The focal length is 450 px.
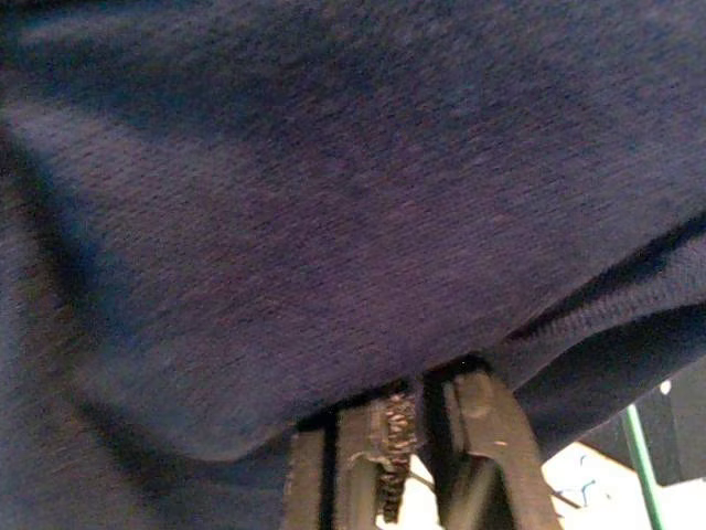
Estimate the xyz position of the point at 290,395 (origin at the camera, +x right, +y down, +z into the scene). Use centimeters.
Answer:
(-1.0, 2.1, 7.0)

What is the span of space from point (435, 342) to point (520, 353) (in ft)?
0.071

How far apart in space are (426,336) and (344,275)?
0.016 m

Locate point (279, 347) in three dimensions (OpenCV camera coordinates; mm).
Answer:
(-11, 13, 69)

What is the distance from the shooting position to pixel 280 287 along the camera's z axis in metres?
0.066

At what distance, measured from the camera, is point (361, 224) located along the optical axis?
0.208 ft

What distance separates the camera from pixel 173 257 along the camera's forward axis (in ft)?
0.209

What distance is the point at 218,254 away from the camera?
6.4 centimetres

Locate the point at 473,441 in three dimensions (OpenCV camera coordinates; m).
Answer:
(0.018, 0.027, 0.065)

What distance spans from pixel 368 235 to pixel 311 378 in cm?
2.4

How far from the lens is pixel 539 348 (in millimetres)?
81

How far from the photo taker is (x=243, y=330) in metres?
0.069

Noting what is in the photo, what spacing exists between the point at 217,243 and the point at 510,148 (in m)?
0.042

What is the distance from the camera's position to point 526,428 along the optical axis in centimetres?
7.1

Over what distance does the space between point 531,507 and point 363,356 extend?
33mm

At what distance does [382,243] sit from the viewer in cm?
6.4

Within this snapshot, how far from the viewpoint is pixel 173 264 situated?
0.064 meters
